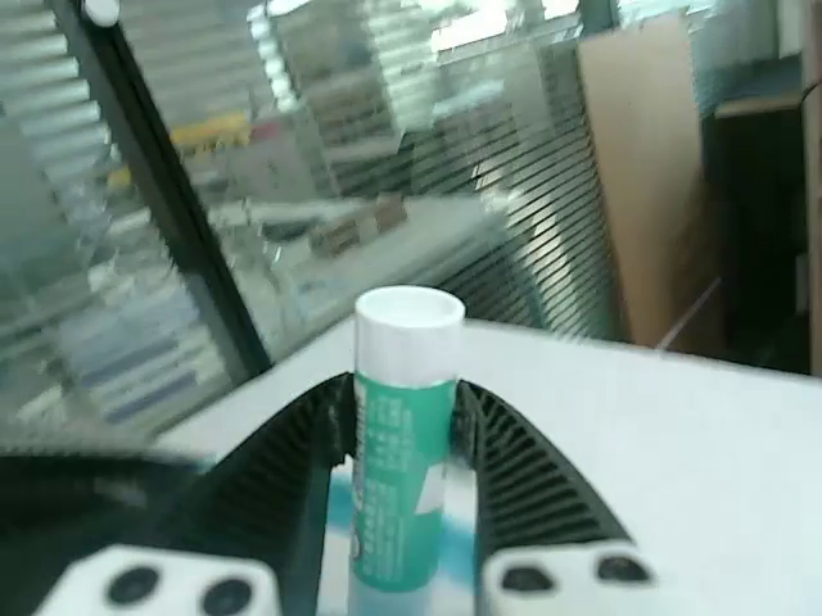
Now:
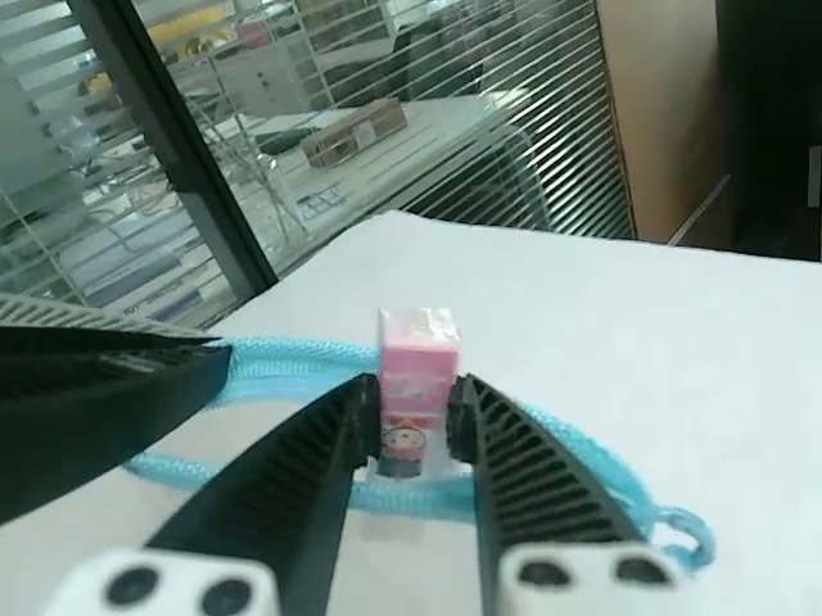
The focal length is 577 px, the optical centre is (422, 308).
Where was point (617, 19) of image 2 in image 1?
[609, 132]
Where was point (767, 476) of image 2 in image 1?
out of view
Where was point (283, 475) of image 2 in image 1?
on the gripper
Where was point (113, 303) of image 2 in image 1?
[109, 383]
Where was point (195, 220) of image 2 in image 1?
[197, 304]
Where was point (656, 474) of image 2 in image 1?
out of view
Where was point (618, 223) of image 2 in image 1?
[612, 320]
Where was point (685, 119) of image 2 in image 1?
[675, 224]
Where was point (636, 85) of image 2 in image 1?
[627, 191]
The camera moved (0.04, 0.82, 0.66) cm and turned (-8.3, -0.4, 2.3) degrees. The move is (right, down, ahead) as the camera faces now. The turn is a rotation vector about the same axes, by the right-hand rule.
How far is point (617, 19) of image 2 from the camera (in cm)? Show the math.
Match in image 1: (609, 132)
Lens distortion: small
With the camera's turn undone = (609, 132) rotated by (8.3, 0.4, -2.3) degrees = (615, 27)
Disparity in y = 27 - 19 = 8 px, too small to triangulate
Depth ~ 101.8 cm
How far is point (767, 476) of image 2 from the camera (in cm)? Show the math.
Match in image 1: out of view, so can't triangulate
Depth ~ 28.6 cm
